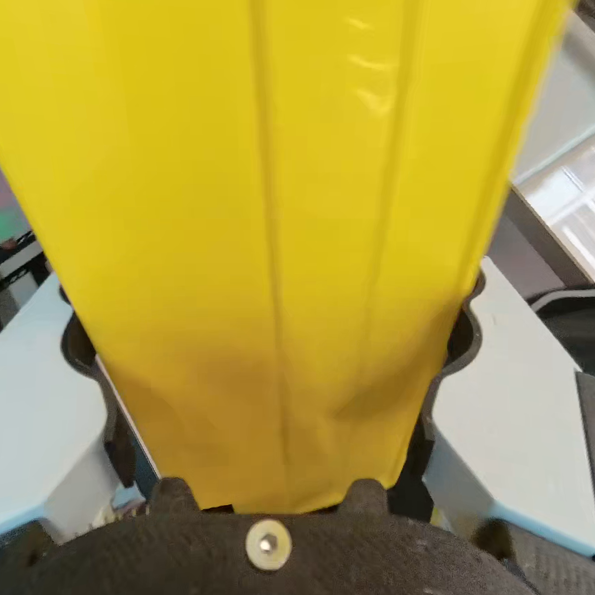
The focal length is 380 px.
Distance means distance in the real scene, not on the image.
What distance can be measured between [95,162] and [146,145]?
0.010 metres

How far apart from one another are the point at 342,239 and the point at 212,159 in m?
0.034

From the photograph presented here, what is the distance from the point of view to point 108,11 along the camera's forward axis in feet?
0.175

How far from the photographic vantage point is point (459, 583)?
4.9 cm

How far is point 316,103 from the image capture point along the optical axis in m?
0.068

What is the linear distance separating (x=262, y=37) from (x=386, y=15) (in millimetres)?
21

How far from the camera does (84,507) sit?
0.063m

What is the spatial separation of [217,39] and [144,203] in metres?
0.032

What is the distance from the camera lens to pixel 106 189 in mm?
70

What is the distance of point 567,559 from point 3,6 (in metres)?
0.112

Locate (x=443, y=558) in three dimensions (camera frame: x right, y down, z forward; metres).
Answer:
(0.019, 0.033, 0.051)

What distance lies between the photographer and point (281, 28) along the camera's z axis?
60mm

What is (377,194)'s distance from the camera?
0.082m

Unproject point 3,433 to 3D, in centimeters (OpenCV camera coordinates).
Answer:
(-5.3, 2.4, 6.6)

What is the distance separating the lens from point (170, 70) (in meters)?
0.060

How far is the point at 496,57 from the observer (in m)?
0.070

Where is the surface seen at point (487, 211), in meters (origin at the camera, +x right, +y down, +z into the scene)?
(0.044, -0.020, 0.091)
